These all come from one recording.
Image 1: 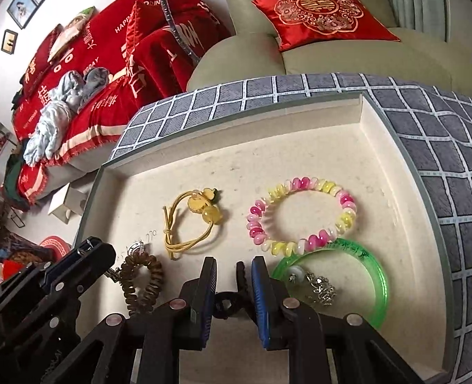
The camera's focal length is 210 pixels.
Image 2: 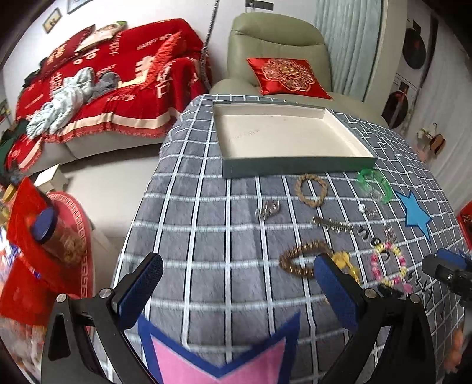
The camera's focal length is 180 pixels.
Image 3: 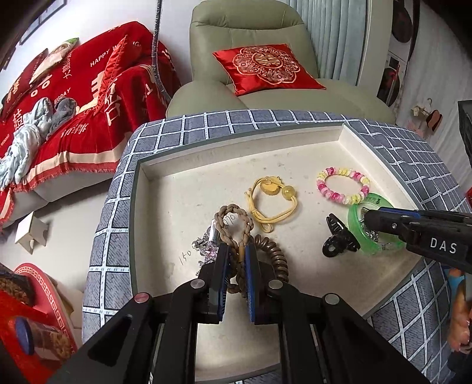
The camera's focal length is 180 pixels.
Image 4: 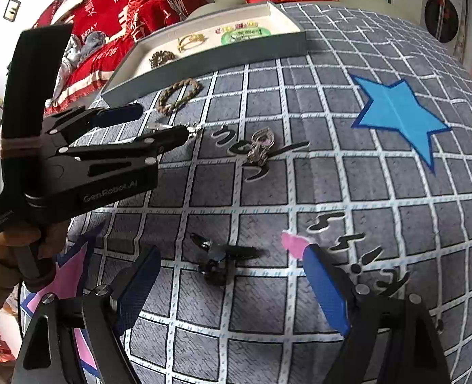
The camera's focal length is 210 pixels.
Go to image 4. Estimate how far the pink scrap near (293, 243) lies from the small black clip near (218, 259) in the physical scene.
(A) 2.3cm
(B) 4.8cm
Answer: B
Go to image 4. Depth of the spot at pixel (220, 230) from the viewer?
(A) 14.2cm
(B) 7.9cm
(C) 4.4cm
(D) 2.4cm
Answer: A
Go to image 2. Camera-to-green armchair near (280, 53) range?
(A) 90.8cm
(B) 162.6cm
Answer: A
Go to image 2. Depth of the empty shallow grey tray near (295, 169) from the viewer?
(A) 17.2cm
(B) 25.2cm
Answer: B
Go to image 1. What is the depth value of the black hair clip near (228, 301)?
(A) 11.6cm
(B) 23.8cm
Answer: A
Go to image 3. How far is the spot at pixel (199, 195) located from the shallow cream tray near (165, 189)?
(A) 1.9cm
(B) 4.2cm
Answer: B
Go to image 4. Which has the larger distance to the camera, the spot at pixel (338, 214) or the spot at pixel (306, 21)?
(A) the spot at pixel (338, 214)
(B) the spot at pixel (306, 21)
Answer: B
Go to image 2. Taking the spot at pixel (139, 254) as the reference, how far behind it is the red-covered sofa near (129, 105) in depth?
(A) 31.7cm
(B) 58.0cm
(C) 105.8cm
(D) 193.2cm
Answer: B
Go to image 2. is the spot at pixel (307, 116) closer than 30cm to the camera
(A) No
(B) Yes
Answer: A
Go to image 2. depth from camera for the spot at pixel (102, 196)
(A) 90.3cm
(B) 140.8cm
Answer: A
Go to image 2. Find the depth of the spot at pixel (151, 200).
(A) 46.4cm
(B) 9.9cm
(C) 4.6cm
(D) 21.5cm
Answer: D
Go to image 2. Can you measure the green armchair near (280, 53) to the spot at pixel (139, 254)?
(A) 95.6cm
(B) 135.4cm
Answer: B
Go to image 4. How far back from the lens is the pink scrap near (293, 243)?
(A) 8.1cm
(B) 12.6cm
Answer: B
